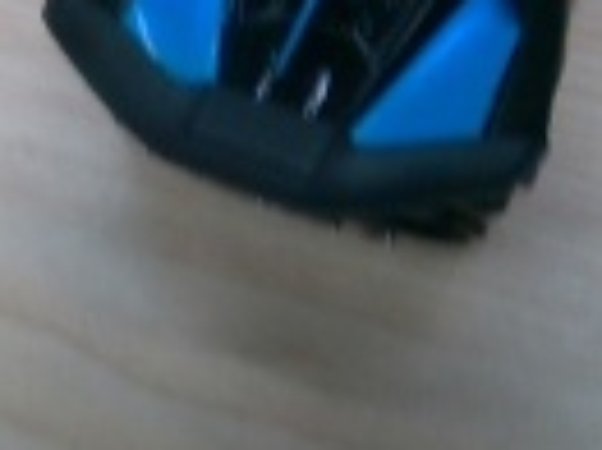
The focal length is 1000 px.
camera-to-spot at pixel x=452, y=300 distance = 149 millimeters
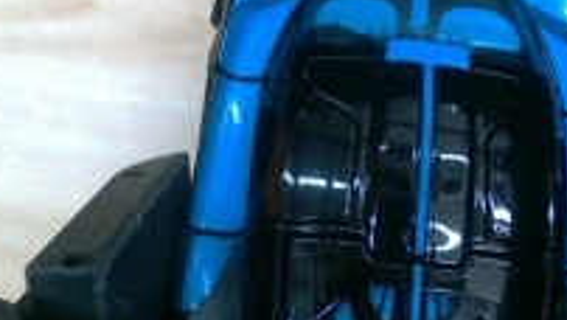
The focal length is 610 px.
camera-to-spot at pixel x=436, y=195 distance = 80 millimeters
